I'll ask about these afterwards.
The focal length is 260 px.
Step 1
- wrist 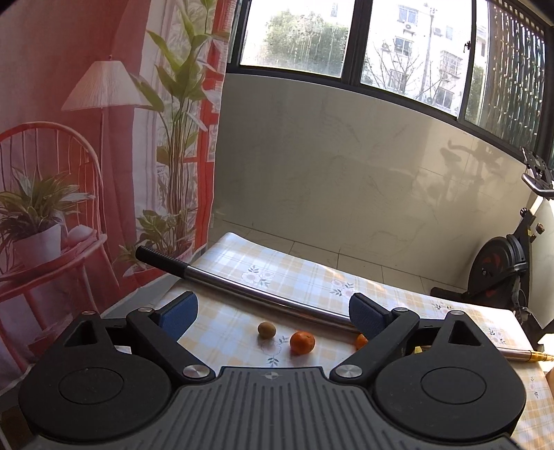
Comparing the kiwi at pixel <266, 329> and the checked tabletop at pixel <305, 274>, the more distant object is the checked tabletop.
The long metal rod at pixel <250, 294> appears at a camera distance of 457 millimetres.
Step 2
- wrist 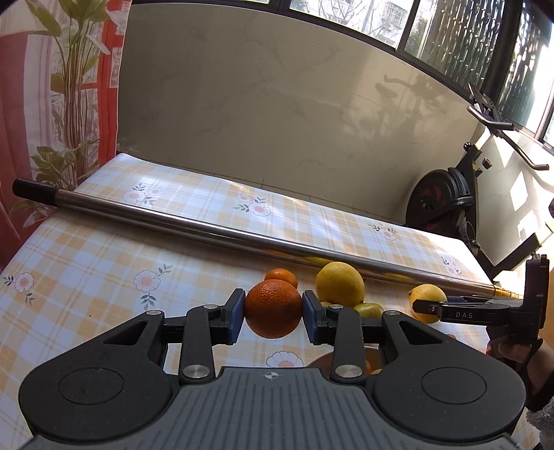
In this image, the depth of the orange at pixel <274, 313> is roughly 133 millimetres.
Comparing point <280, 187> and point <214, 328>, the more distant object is point <280, 187>.
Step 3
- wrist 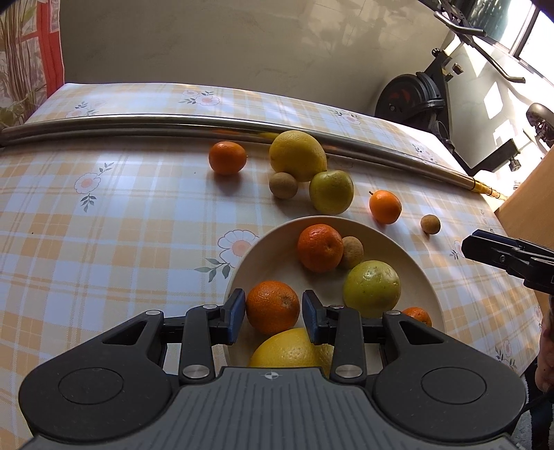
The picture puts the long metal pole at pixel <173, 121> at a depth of 270 millimetres.
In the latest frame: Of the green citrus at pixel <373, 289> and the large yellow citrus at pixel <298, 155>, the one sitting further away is the large yellow citrus.
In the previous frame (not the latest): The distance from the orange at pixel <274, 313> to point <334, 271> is 178 millimetres.
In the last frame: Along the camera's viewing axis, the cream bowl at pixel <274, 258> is 206 millimetres out.
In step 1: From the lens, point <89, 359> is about 55 millimetres away.
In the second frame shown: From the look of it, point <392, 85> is 1137 millimetres from the camera.
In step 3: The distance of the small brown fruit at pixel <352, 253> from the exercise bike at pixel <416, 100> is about 1233 millimetres.
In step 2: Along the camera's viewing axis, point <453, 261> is 496 millimetres out.
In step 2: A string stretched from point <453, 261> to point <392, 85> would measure 1115 millimetres.
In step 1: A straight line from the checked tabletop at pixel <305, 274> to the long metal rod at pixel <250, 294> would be 170 millimetres long.
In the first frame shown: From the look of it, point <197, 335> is 378 millimetres from the camera.
